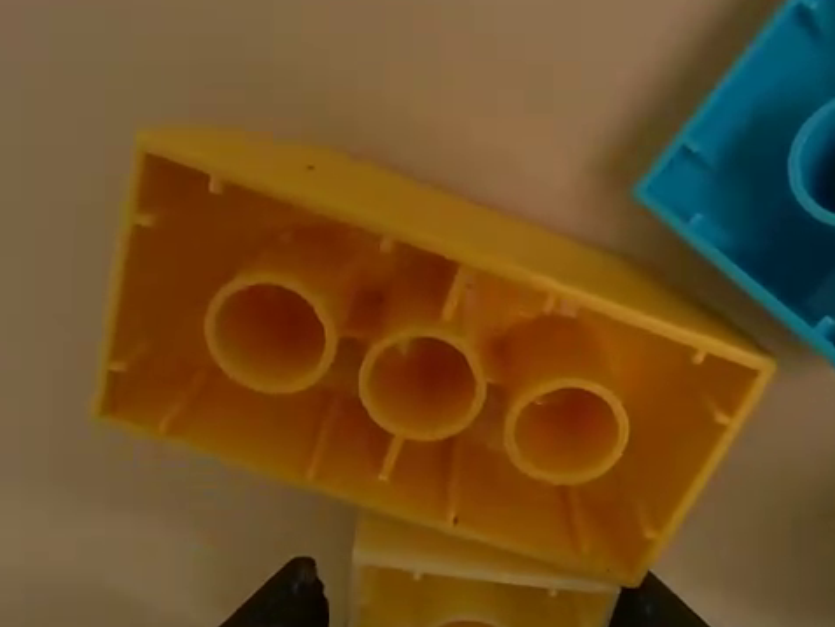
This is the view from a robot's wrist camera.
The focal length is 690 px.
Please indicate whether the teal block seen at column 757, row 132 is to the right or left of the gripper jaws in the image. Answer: right
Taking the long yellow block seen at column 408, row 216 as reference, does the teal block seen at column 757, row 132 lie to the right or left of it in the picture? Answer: right
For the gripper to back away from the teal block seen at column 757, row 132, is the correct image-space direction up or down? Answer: down
